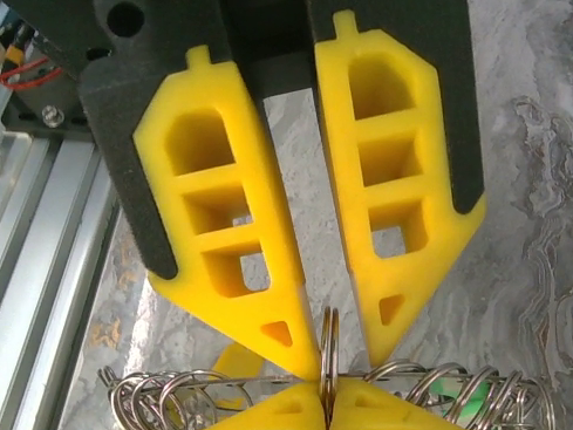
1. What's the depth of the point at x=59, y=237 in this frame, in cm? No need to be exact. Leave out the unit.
29
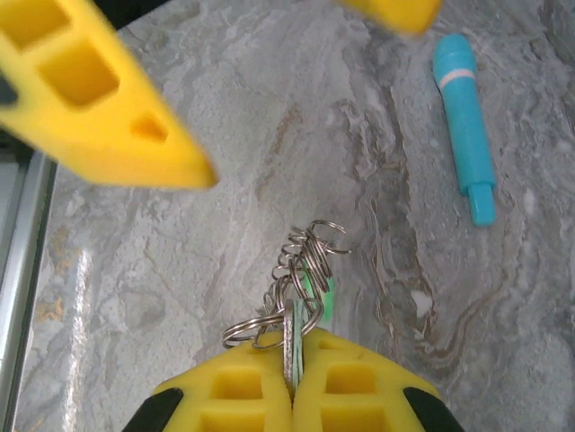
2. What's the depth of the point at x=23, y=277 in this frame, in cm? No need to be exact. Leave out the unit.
25
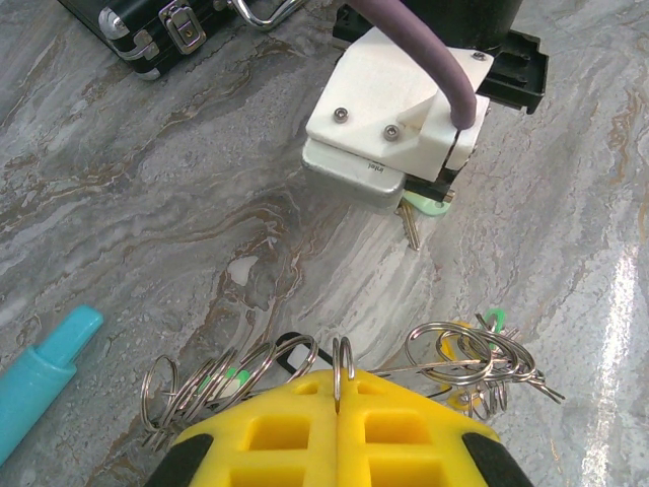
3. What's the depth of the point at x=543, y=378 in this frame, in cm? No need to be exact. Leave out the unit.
20
